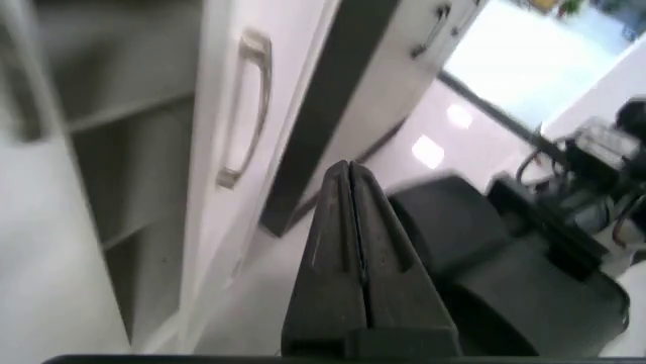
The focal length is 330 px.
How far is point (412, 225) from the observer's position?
0.885 feet

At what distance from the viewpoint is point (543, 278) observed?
240 mm

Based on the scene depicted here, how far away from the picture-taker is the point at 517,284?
0.23 m

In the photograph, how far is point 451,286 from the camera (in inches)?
9.31

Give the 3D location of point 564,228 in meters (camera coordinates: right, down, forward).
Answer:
(0.211, 0.037, 0.286)

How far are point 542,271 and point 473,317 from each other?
0.07 meters

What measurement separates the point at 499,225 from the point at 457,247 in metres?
0.05

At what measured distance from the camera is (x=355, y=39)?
0.55m

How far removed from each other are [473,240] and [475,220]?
0.69 inches

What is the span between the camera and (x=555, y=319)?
0.730 feet

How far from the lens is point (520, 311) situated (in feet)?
0.72

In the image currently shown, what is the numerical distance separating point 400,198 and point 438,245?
4.9 cm

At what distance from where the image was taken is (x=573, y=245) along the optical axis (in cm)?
28.2

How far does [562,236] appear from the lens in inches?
11.16

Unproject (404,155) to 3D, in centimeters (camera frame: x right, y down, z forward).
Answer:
(38.5, -14.6, 156.4)

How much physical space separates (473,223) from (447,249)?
36 millimetres

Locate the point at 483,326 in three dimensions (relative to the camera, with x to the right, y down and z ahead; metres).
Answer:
(0.111, 0.096, 0.226)
